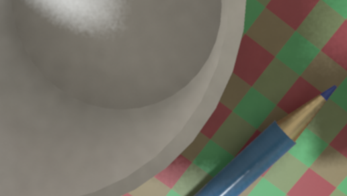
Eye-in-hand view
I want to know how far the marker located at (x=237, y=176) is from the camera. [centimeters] 15.2
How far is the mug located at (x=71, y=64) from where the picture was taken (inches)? 6.2
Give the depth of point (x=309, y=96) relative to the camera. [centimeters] 15.5
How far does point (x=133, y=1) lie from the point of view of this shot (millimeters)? 151
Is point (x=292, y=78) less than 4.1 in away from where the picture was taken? no
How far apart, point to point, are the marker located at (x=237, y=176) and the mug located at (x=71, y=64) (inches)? 3.1
